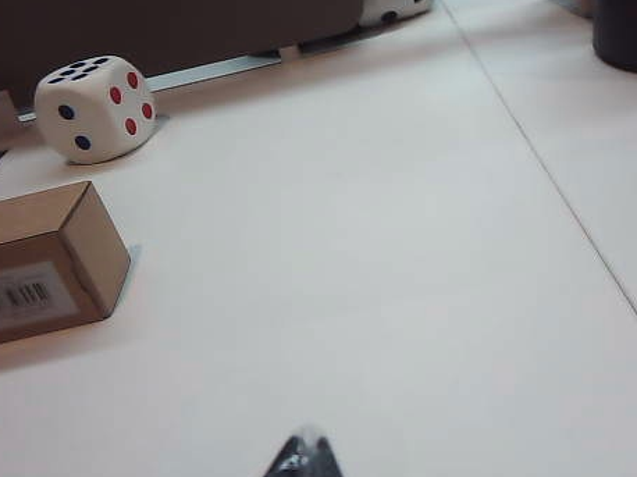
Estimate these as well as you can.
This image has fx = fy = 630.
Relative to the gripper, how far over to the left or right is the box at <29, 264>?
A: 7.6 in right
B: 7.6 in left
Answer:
B
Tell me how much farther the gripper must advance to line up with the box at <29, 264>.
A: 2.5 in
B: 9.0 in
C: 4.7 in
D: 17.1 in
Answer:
B
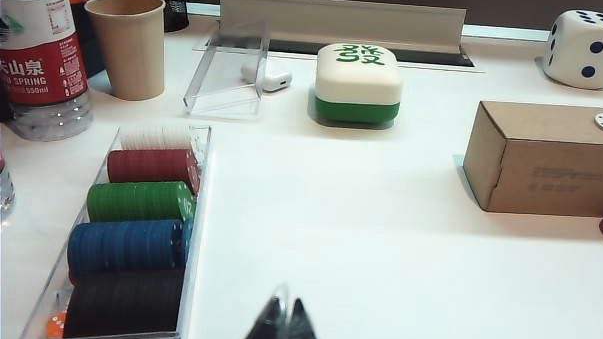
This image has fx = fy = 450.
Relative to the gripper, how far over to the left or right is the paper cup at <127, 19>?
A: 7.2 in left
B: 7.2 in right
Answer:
A
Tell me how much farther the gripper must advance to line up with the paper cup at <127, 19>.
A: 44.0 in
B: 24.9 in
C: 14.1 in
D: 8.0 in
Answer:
C
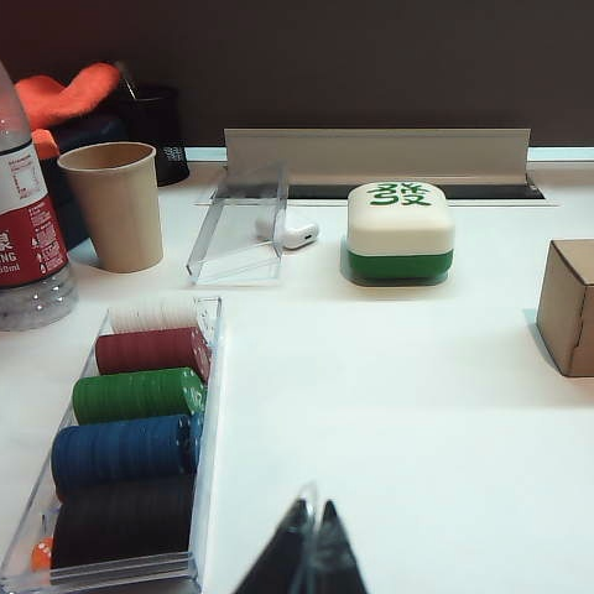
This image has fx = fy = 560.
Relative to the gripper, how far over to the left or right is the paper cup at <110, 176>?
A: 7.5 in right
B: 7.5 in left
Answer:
B
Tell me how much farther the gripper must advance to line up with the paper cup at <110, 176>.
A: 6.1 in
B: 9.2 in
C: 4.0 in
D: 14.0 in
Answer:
D
